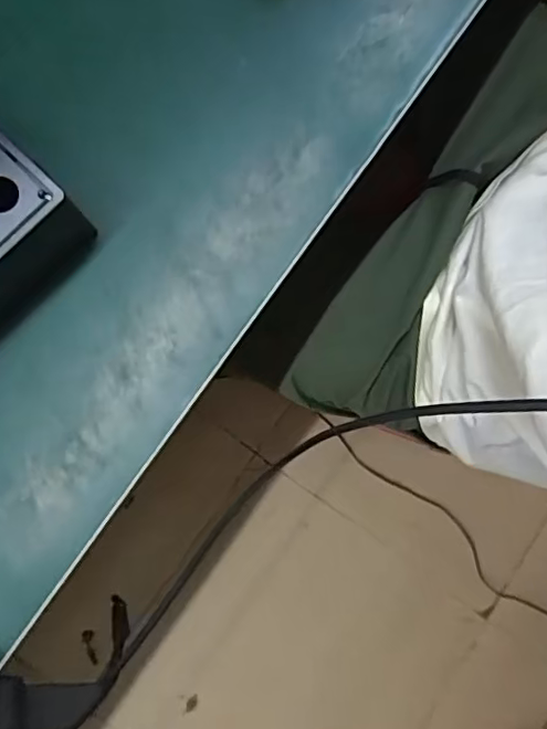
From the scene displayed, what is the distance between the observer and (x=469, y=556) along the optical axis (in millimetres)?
1143

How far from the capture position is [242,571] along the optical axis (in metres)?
1.134

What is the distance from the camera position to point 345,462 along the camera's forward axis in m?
1.139

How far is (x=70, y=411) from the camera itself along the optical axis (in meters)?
0.387

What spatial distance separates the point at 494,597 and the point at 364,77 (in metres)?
0.999

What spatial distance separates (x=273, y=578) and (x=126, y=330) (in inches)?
33.49

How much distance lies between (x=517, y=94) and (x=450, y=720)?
3.351ft

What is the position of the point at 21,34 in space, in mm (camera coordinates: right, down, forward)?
(-174, -230, 404)

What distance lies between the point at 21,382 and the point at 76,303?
5.9 centimetres

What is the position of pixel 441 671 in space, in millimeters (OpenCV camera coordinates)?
(291, 515, 1132)

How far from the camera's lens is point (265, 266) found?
39.6 centimetres

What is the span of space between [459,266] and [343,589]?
759 millimetres

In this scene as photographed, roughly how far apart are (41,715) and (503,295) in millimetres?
411

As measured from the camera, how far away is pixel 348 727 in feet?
3.699

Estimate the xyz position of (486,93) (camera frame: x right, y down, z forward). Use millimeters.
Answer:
(218, -280, 597)

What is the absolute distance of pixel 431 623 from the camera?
44.89 inches

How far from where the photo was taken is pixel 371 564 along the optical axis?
1149 mm

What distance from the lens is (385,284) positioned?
1.920 ft
